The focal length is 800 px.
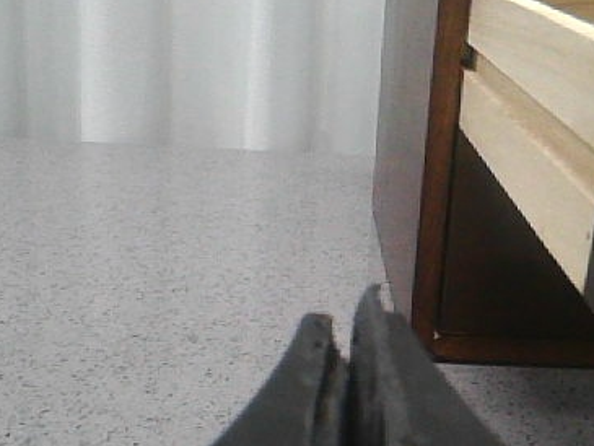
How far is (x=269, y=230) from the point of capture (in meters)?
0.561

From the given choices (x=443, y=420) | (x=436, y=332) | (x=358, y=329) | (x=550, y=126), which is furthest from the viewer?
(x=436, y=332)

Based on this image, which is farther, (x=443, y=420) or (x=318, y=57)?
(x=318, y=57)

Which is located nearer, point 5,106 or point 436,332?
point 436,332

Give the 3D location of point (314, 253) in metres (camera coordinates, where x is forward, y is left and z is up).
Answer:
(0.517, -0.012, -0.019)

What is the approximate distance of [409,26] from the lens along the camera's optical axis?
0.421 metres

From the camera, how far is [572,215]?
20.2cm

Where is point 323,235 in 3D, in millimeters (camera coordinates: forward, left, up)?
(553, -18, -8)

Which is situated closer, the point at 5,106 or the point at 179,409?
the point at 179,409

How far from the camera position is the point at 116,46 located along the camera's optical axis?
0.763m

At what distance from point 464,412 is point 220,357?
301 mm

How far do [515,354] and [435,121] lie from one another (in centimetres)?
11.9

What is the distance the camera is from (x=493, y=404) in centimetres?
34.4

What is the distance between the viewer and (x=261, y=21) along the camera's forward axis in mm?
751

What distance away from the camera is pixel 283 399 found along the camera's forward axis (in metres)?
0.091

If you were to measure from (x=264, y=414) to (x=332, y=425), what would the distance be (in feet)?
0.038

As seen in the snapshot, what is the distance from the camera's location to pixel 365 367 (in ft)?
0.346

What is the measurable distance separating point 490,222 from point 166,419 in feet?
0.529

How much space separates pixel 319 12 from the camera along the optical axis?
74.7cm

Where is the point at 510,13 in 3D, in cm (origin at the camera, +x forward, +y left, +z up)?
(26.9, -7.3, 7.2)

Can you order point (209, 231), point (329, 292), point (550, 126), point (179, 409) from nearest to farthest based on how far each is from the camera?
point (550, 126), point (179, 409), point (329, 292), point (209, 231)

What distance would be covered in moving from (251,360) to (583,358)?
156mm

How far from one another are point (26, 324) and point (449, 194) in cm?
21.7
